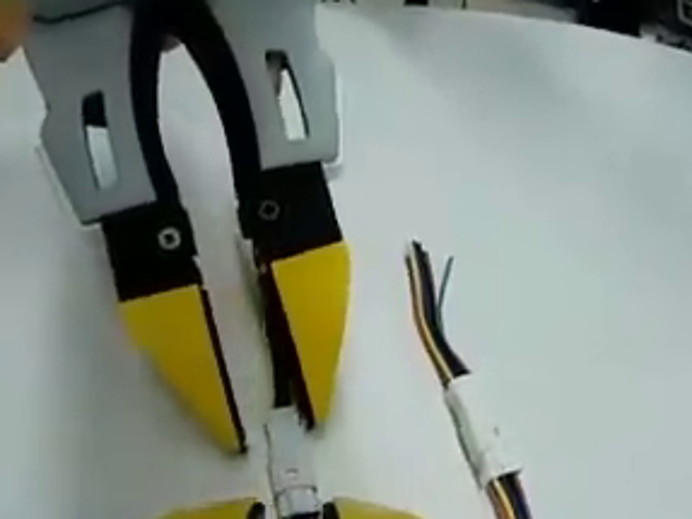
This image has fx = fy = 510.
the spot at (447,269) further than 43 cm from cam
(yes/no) no
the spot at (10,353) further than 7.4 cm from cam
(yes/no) yes
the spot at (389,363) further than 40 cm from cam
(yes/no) no
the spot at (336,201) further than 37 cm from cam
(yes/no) no
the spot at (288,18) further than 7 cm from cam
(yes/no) yes
